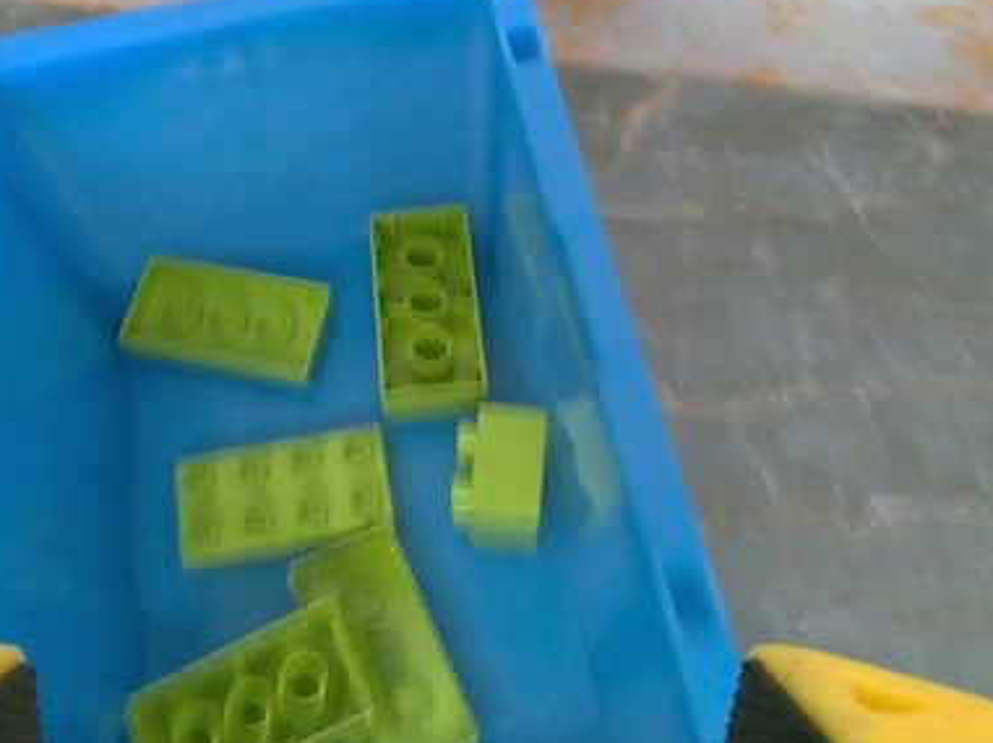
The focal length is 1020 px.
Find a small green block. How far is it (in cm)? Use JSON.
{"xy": [251, 324], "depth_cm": 32.8}
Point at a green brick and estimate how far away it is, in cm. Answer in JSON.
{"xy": [280, 499], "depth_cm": 30.2}
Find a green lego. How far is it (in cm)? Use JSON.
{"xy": [426, 736], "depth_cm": 26.4}
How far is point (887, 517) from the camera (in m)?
0.298
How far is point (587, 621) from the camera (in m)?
0.274
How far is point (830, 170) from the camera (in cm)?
35.4
